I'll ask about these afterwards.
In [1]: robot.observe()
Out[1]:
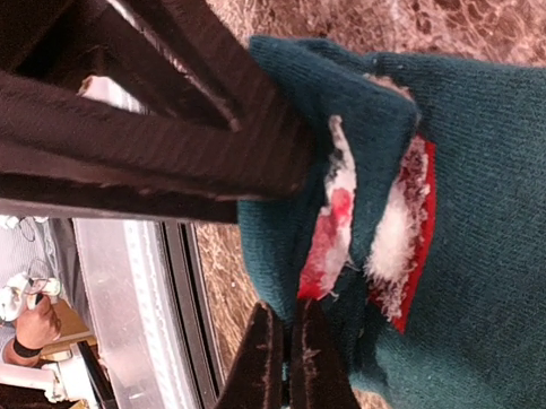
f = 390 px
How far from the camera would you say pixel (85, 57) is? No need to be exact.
85 mm
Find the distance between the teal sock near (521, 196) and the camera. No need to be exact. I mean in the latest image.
54 mm
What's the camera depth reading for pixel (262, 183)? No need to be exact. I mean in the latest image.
66 mm
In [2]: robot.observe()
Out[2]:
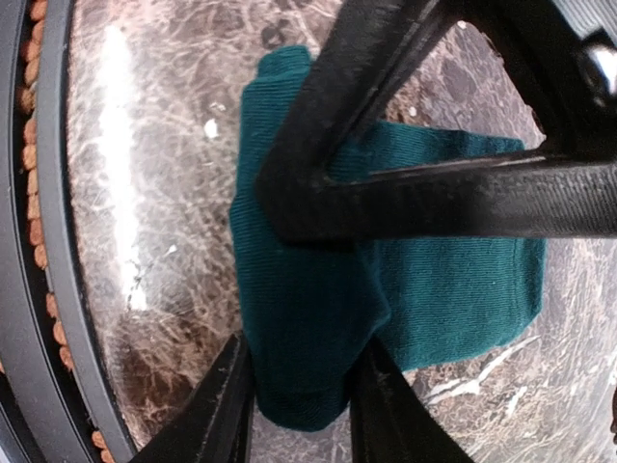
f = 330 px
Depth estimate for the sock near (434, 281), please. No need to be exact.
99 mm
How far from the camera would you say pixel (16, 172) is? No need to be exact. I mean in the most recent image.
72 mm
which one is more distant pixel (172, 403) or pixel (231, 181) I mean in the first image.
pixel (172, 403)
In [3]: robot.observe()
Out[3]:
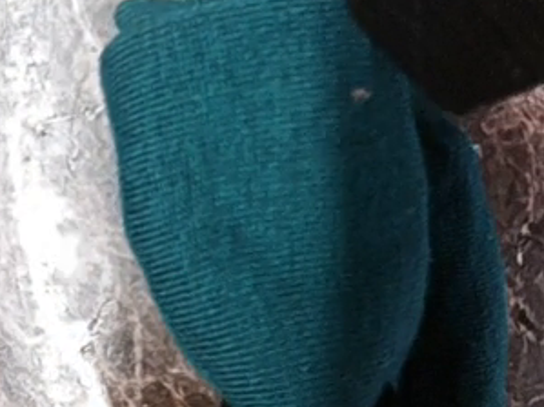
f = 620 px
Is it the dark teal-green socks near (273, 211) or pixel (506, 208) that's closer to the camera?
the dark teal-green socks near (273, 211)
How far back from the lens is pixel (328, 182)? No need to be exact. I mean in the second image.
58 mm
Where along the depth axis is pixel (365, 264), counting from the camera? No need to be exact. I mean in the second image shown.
73 mm
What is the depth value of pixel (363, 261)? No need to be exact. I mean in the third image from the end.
80 mm
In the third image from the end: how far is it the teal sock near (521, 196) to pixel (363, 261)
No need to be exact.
36 mm
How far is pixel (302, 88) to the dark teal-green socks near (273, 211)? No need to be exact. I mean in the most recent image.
13 mm
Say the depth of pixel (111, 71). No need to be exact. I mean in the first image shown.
89 mm
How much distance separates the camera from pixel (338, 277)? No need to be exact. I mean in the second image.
70 mm
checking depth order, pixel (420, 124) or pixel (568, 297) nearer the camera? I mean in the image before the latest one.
pixel (420, 124)
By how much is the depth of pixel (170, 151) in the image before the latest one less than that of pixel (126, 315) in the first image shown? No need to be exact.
247 mm
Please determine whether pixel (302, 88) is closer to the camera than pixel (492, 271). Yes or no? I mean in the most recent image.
yes
